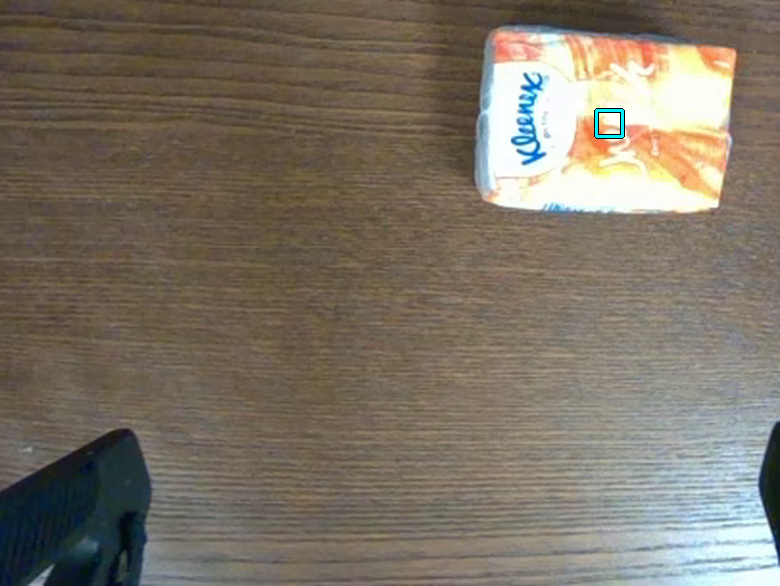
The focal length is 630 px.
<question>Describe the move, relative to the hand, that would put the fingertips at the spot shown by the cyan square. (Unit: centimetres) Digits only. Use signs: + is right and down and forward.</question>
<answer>4.6, -2.1, 11.4</answer>
